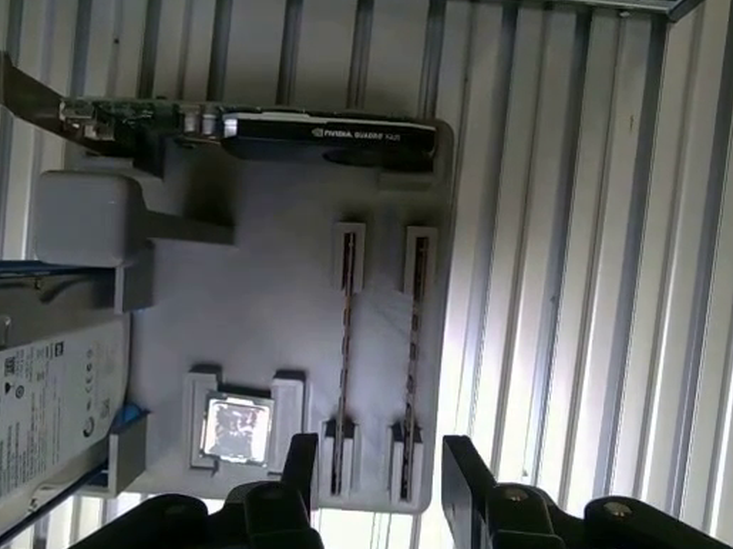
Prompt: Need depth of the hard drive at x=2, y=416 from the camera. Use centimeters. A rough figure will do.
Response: 20

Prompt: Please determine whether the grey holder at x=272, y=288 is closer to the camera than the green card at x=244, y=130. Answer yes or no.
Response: no

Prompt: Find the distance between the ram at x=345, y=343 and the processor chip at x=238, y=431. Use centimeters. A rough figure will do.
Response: 7

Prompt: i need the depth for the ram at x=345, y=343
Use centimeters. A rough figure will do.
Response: 30

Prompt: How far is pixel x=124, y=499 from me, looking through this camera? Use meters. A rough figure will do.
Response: 0.31

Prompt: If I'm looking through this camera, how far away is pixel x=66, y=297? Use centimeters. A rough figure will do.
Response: 24

